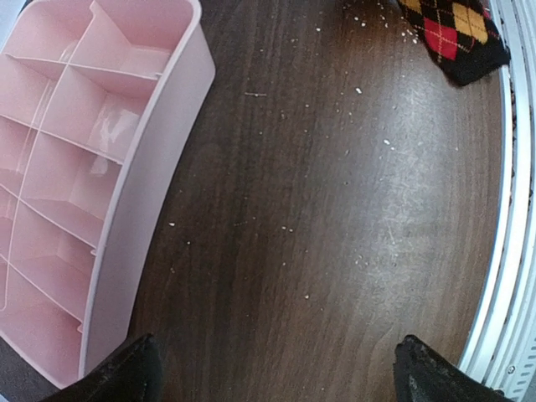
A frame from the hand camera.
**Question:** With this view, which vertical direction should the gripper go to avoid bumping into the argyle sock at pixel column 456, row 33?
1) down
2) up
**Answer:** 1) down

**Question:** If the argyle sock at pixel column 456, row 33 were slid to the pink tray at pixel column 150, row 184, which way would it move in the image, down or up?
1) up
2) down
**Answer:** 2) down

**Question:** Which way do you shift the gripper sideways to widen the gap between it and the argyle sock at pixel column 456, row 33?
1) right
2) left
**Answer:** 2) left

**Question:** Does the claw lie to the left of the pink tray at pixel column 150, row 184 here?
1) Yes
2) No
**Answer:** 2) No

